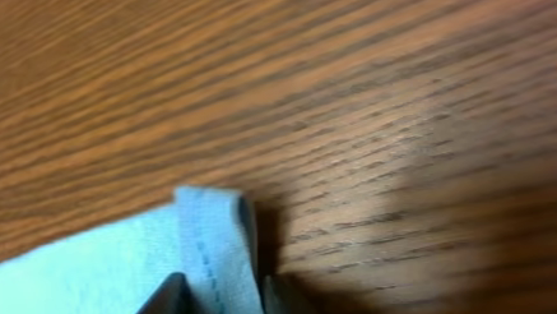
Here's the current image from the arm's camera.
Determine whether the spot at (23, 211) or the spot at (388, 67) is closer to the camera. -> The spot at (388, 67)
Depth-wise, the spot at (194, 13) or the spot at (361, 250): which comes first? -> The spot at (361, 250)
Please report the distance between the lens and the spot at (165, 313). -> Approximately 71 millimeters
